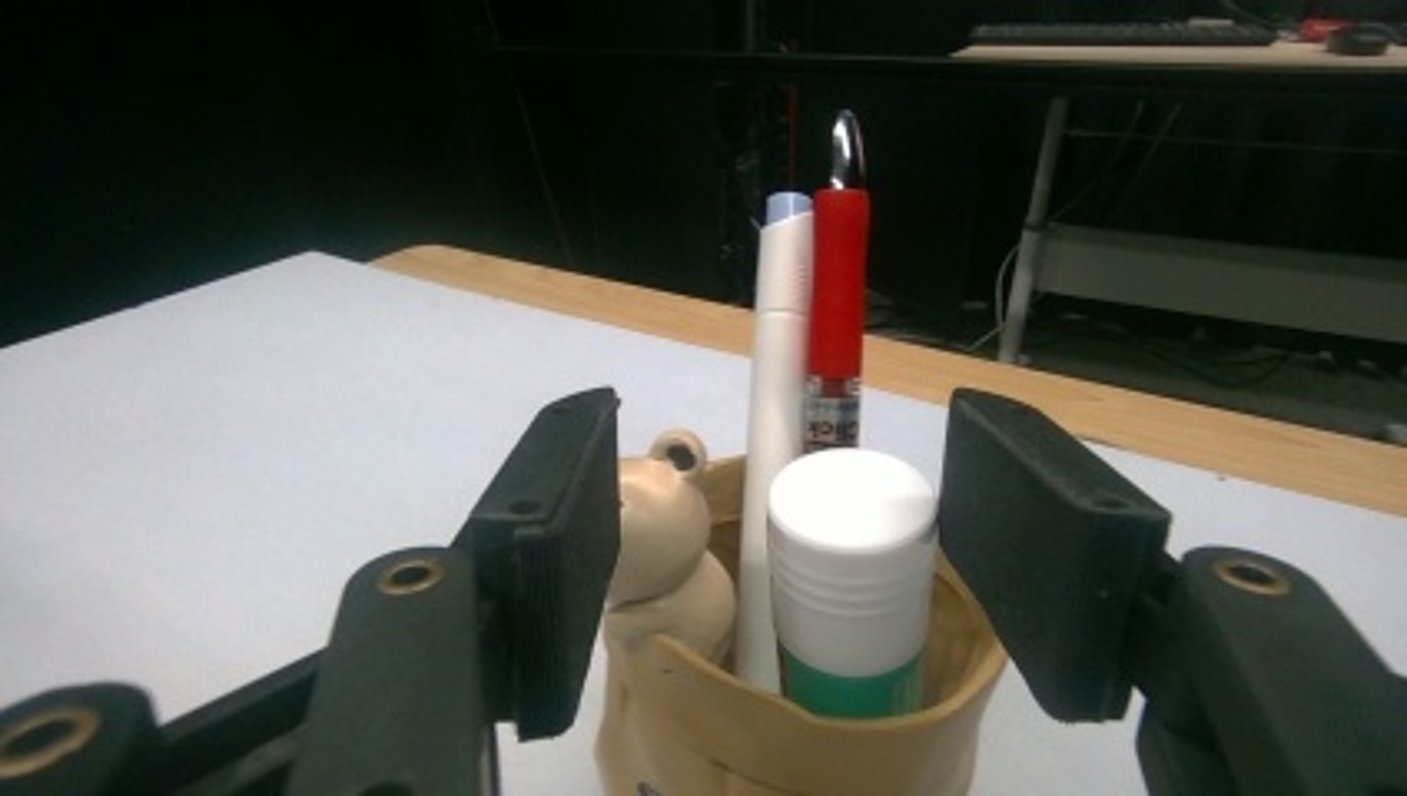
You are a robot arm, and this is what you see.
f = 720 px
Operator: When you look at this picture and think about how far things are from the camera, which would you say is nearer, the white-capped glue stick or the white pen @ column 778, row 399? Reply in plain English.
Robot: Looking at the white-capped glue stick and the white pen @ column 778, row 399, the camera sits closer to the white-capped glue stick.
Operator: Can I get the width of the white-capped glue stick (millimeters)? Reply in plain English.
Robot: For the white-capped glue stick, the width is 21 millimeters.
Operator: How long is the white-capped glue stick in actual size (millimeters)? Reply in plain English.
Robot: Along its longest axis, the white-capped glue stick measures 38 millimeters.
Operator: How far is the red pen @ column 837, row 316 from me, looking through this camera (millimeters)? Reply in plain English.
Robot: The red pen @ column 837, row 316 appears at a camera distance of 145 millimeters.
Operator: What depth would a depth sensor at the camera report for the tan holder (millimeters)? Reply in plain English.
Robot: From the viewpoint of this photo, the tan holder is 109 millimeters away.
